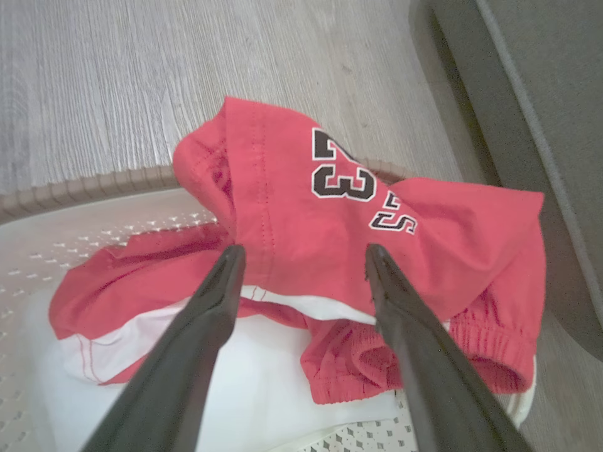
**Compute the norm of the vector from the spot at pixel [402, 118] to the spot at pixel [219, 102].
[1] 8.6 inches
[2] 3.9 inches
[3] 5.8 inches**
1

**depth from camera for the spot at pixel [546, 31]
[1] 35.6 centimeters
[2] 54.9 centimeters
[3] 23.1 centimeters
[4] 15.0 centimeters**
3

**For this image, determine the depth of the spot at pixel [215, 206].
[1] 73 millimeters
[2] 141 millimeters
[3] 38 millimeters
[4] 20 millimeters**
2

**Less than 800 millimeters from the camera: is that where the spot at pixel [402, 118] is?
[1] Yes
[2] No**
1

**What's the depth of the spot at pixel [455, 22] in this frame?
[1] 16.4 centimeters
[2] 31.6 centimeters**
2

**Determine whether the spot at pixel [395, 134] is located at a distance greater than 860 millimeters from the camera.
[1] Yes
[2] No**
2

